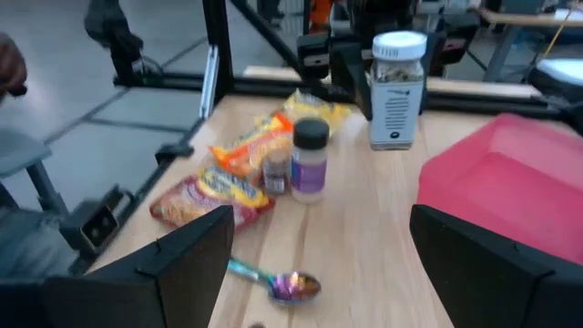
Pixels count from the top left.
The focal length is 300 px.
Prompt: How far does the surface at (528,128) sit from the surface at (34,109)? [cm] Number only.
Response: 312

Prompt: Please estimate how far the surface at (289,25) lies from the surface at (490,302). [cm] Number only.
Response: 278

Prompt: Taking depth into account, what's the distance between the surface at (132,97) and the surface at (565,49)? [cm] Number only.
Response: 365

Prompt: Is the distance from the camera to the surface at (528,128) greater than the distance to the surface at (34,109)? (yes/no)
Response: no

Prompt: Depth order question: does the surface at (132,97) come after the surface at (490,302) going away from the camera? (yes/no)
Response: yes

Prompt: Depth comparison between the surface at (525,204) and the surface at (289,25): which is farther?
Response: surface at (289,25)

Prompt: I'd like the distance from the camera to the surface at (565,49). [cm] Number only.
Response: 239

